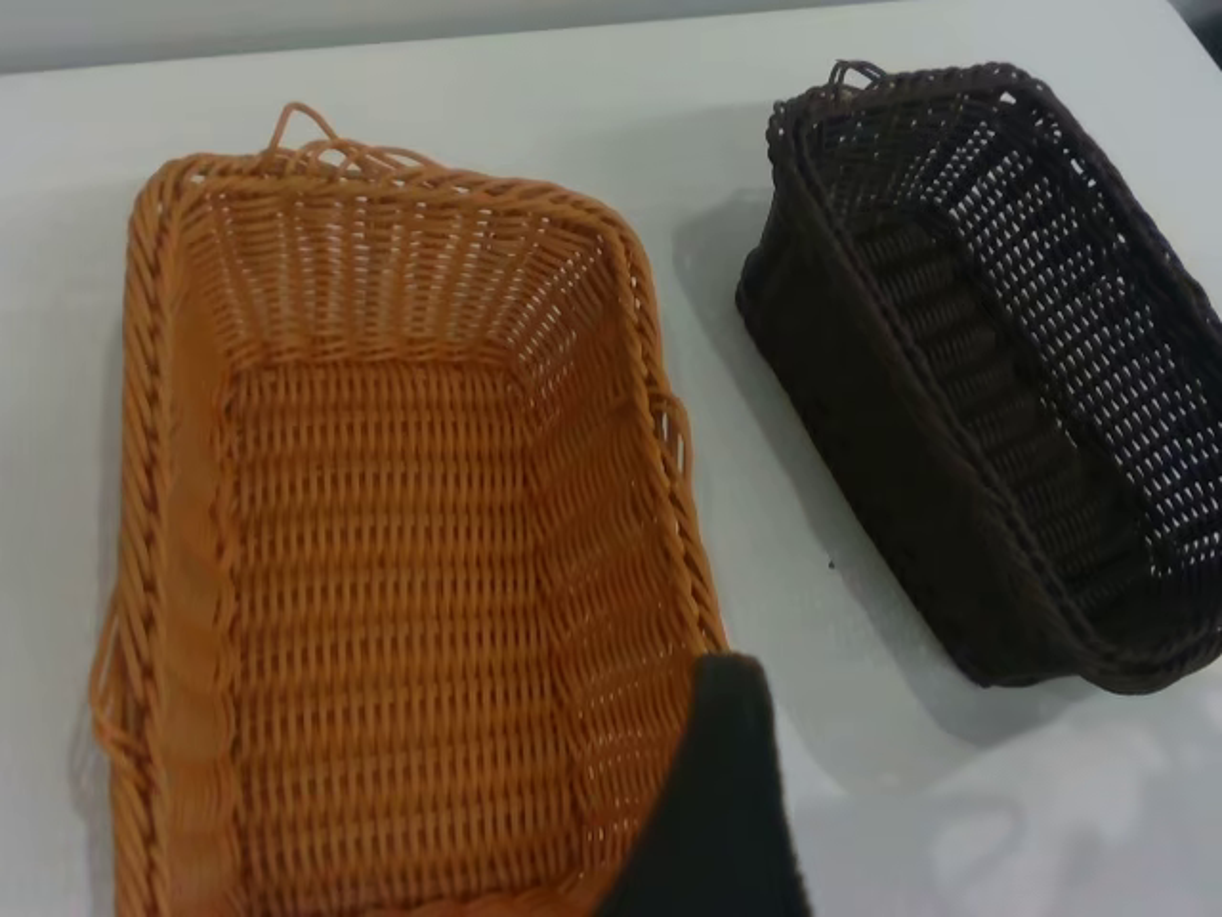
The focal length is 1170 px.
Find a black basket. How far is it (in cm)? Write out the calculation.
Location: (993, 383)
Edge pixels: (834, 476), (1183, 267)
Size in pixels = √((1183 − 834)² + (476 − 267)²) = 407 px
Actual size ≈ 19.7 cm
Distance = focal length × actual size / size in pixels = 1170 × 19.7 / 407 = 56.6 cm
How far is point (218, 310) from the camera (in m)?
0.463
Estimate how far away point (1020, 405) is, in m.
0.611
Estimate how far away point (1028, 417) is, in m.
0.609
